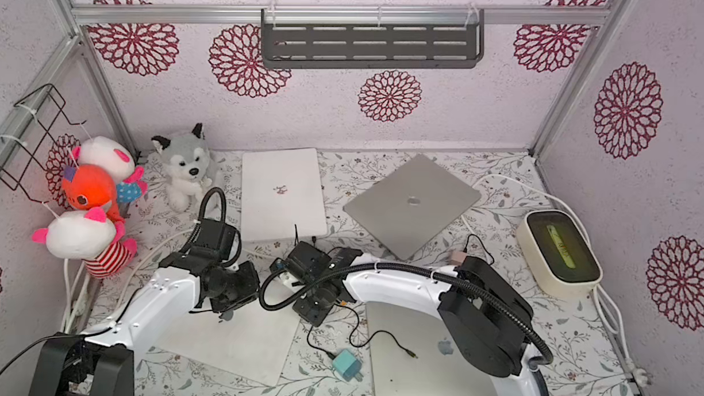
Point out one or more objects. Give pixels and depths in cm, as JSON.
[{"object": "white pink plush top", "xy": [106, 152], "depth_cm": 95.2}, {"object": "white pink plush striped", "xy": [92, 236], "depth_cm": 82.1}]
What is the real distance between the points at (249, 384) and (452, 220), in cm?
61.2
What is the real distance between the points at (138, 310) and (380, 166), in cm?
81.8
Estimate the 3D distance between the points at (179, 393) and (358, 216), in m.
0.56
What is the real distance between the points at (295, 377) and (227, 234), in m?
0.33
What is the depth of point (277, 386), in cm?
83.2
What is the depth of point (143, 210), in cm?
110.8
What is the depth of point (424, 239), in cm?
104.2
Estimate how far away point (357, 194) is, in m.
1.14
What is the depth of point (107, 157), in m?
0.95
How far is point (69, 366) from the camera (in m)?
0.46
